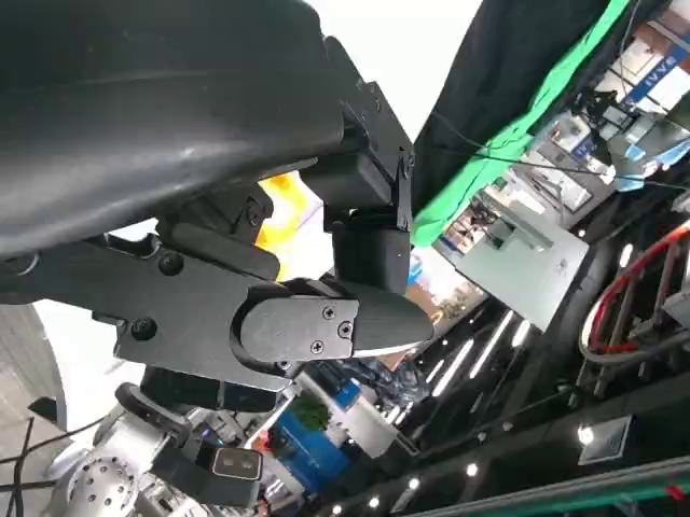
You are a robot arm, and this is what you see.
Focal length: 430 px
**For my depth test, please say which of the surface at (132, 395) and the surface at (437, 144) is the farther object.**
surface at (437, 144)

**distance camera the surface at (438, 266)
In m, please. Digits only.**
5.78

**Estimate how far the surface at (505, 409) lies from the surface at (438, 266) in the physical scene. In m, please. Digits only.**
2.32

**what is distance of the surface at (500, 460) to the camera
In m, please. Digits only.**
3.42

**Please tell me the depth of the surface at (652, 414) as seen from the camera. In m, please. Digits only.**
2.49

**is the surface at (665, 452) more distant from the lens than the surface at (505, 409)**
no

